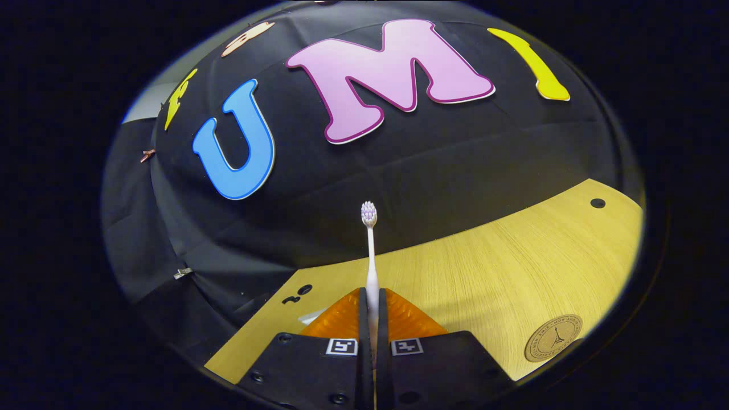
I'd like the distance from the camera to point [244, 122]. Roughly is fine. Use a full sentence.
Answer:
In this image, the depth of point [244, 122] is roughly 30cm.
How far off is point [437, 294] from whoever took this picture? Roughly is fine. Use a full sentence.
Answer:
Looking through the camera, point [437, 294] is about 27cm away.
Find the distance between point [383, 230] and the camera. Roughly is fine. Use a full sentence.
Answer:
Looking through the camera, point [383, 230] is about 43cm away.
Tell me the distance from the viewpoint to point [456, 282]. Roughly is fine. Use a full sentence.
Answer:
Point [456, 282] has a depth from the camera of 27cm.
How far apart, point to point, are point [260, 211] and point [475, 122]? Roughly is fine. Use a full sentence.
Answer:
The Euclidean distance from point [260, 211] to point [475, 122] measures 55cm.
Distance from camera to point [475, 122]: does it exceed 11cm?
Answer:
Yes.
